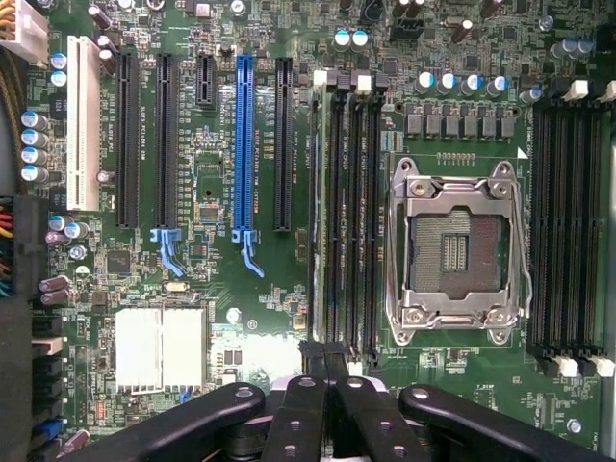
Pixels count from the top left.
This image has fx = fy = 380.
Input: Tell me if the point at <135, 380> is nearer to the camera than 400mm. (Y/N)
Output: Y
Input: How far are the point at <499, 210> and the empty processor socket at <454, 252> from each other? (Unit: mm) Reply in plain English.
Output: Going straight from the point at <499, 210> to the empty processor socket at <454, 252> covers 33mm.
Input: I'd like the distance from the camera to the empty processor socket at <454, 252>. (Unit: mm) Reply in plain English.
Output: In camera coordinates, the empty processor socket at <454, 252> has a depth of 210mm.
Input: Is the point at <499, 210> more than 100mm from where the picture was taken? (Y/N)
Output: Y
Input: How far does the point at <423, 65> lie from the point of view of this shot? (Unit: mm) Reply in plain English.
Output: Along the camera's viewing axis, the point at <423, 65> is 210mm out.
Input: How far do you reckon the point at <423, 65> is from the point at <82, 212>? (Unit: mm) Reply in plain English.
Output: The distance of the point at <423, 65> from the point at <82, 212> is about 203mm.
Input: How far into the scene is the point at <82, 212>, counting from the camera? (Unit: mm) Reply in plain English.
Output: The camera's distance to the point at <82, 212> comes out to 201mm.
